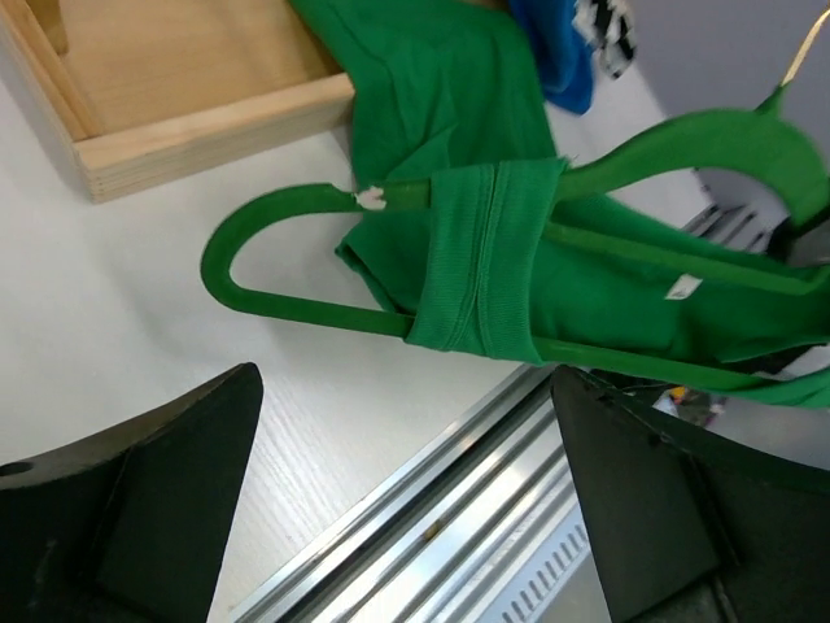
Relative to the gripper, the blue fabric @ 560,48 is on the right.
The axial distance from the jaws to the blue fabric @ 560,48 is 0.386 metres.
